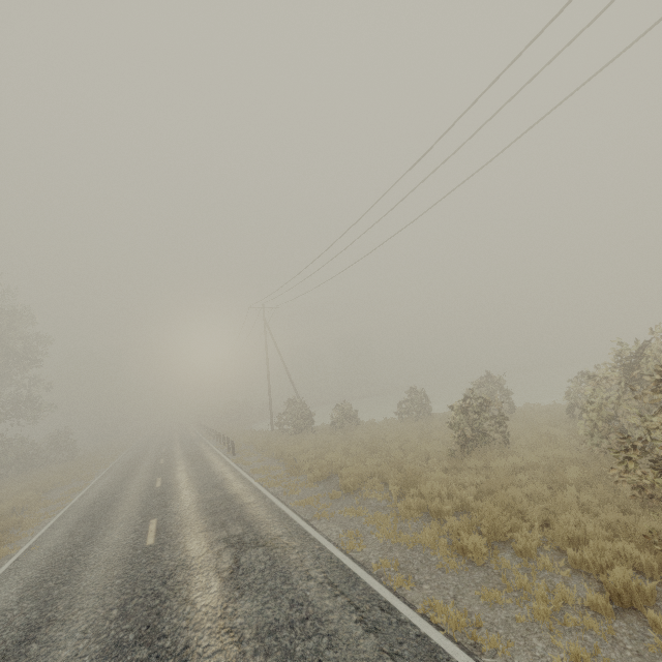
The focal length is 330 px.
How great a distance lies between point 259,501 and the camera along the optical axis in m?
11.1

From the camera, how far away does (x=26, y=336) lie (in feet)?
92.3

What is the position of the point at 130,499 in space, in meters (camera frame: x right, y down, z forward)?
(-8.35, 7.01, 13.81)

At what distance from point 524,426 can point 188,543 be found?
15027 millimetres

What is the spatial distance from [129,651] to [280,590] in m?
2.30

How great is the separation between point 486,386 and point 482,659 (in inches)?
706

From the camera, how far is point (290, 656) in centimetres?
436

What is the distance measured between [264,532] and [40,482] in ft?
70.6

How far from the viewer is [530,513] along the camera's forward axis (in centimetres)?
738

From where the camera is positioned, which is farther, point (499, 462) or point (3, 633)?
point (499, 462)

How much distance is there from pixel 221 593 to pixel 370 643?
9.96 feet

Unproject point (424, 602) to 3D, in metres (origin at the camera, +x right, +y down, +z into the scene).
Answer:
(1.47, 4.26, 5.19)

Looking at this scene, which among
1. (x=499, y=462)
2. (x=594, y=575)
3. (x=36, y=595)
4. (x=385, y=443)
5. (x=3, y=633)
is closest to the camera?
(x=594, y=575)

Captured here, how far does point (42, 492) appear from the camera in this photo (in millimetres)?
19734

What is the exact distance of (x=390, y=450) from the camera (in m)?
14.3

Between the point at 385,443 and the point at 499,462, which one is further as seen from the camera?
the point at 385,443

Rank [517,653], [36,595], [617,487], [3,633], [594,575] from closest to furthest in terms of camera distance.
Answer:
[517,653], [594,575], [3,633], [36,595], [617,487]

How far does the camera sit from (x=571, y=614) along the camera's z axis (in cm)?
461

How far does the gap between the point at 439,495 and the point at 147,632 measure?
716cm

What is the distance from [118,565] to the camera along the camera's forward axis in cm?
780

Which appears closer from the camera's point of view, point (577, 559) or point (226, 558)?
point (577, 559)
